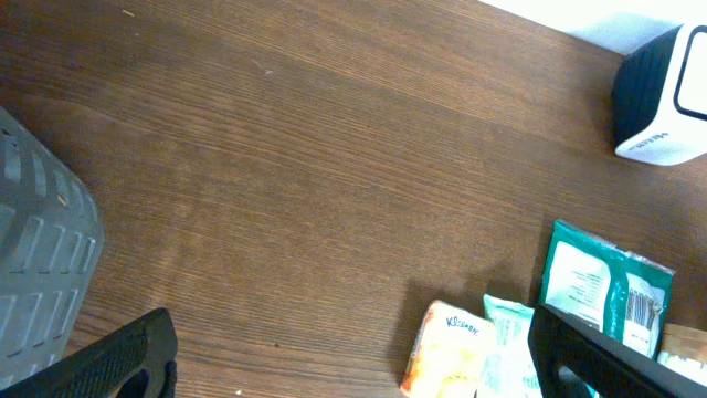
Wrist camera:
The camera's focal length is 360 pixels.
If the goal is to get the grey basket at [52, 237] nearer the photo's vertical midline, should I tap its right or left side? -> left
To slide the light green packet at [509, 376] away from the barcode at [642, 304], which way should I push it, left or right, from the camera's view? -> left
Reading the picture like a line of English text, which of the light green packet at [509, 376] or the barcode would you reach last? -> the barcode
Of the left or right border of the picture, which does the pale green pack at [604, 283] sit away from? -> left
